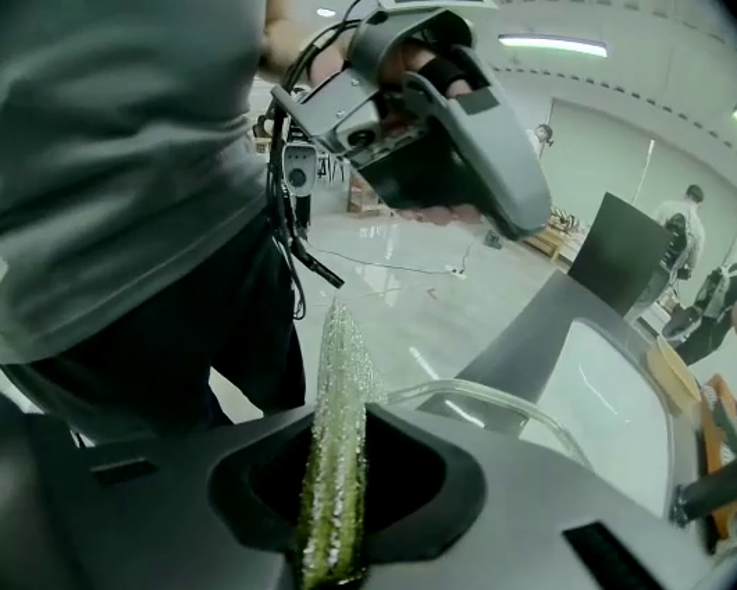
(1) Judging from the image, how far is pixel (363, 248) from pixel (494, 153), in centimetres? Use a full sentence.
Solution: The 3D distance between pixel (363, 248) and pixel (494, 153) comes to 213.2 centimetres.
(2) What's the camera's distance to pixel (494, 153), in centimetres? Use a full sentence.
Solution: The depth of pixel (494, 153) is 8.8 centimetres.
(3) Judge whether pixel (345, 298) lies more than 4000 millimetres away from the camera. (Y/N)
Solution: N
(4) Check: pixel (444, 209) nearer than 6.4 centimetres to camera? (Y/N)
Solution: N
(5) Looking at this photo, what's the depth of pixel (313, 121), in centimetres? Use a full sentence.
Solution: Pixel (313, 121) appears at a camera distance of 11.0 centimetres.
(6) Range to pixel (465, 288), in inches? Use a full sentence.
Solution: Looking through the camera, pixel (465, 288) is about 73.2 inches away.
